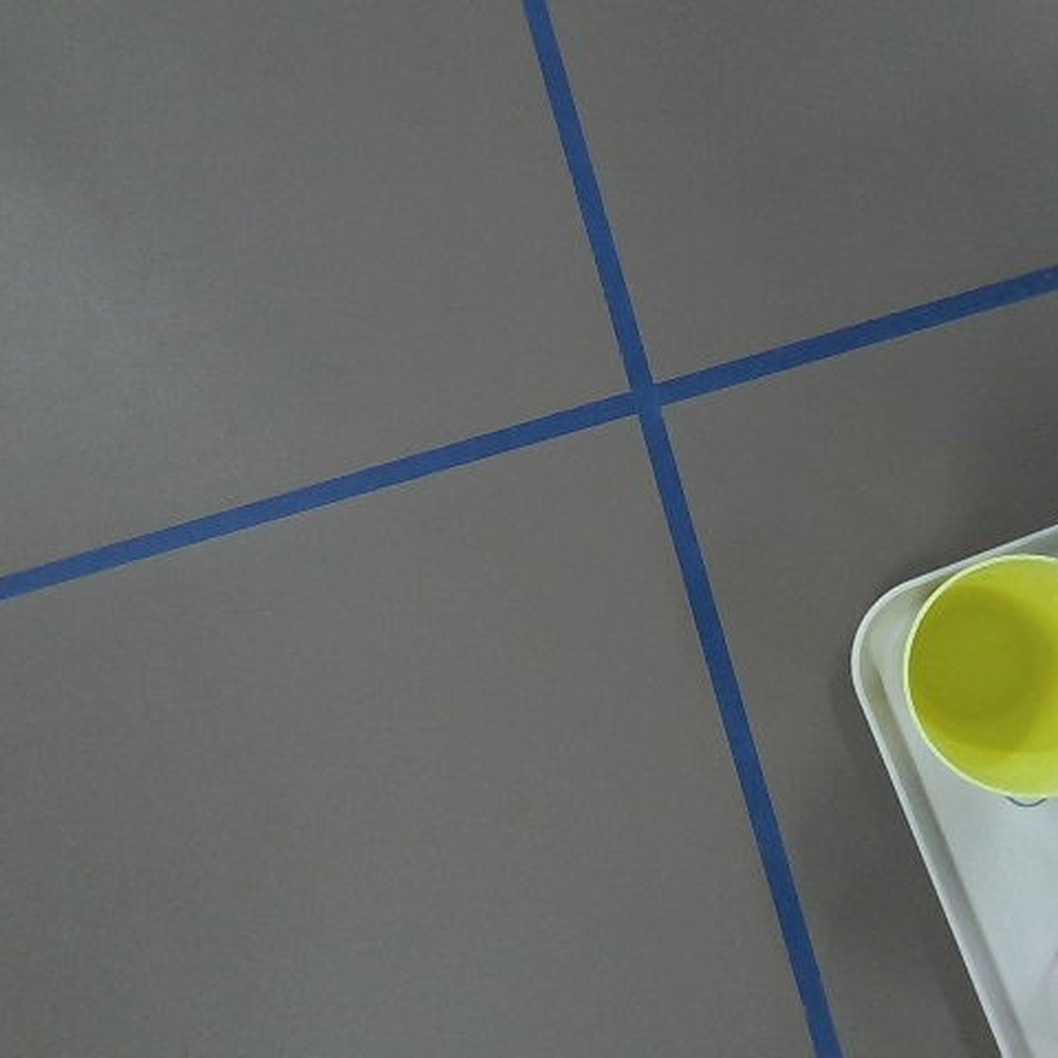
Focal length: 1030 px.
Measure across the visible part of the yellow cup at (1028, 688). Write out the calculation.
Real size ≈ 8.1 cm
Edges: (1028, 556), (1028, 796)
Size in the image = 796 - 556 = 240 px
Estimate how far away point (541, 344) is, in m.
0.438
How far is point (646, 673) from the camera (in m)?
0.423
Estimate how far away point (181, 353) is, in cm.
45.6
